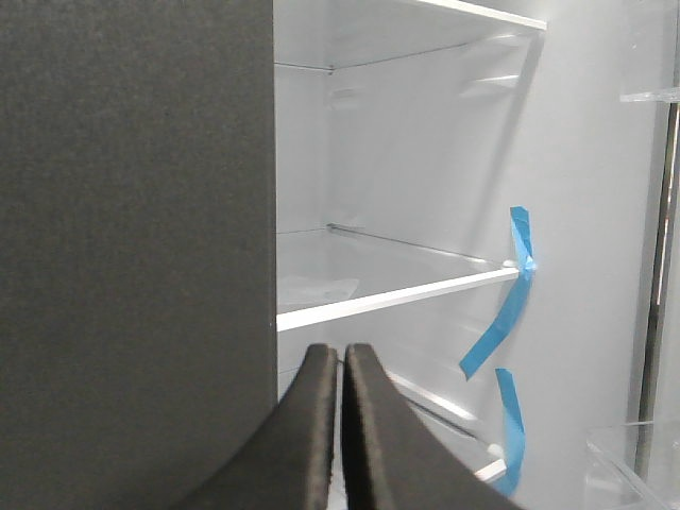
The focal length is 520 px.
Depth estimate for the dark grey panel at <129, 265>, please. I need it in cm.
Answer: Approximately 22.6 cm.
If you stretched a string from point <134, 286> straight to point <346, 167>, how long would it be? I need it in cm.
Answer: Approximately 56.7 cm.
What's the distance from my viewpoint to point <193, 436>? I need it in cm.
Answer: Approximately 26.7 cm.
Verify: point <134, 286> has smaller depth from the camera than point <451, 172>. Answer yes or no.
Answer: Yes.
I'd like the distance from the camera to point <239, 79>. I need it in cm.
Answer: Approximately 24.0 cm.
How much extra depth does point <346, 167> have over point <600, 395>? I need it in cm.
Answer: Approximately 26.9 cm.
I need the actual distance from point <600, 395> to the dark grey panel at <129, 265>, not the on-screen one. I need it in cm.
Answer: Approximately 46.2 cm.
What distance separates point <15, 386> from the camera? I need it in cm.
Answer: Approximately 21.2 cm.
